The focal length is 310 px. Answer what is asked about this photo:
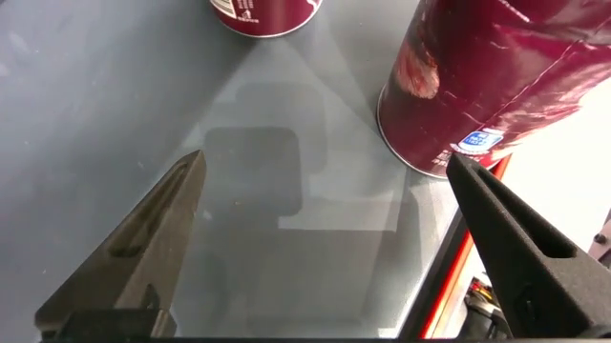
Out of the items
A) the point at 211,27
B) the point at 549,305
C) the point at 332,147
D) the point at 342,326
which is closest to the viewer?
the point at 549,305

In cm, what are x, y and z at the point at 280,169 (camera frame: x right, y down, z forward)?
(-1.3, -0.4, 15.7)

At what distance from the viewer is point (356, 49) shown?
0.176 metres

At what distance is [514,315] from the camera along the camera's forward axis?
0.089 metres

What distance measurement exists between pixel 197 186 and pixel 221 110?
0.068 m

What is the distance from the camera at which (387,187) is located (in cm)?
15.0

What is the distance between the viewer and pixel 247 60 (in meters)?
0.179

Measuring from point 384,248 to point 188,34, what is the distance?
0.551 ft

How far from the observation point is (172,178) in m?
0.104

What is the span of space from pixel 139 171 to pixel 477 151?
6.32 inches

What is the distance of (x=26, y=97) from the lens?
0.185 meters

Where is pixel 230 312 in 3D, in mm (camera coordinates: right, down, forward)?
(-33, 60, 137)

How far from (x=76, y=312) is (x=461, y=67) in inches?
4.47

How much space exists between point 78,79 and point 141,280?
0.170 meters

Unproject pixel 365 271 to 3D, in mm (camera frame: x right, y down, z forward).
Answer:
(27, 42, 139)

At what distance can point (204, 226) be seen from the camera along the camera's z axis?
0.150 meters

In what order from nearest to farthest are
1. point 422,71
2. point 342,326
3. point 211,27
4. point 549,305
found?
point 549,305 < point 422,71 < point 342,326 < point 211,27

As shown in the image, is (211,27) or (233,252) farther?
(211,27)

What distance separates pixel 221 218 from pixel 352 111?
0.284 feet

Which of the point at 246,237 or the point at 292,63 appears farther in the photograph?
the point at 292,63

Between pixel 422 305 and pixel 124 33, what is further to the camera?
pixel 124 33

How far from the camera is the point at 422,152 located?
139mm

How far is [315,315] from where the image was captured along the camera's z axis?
134 millimetres
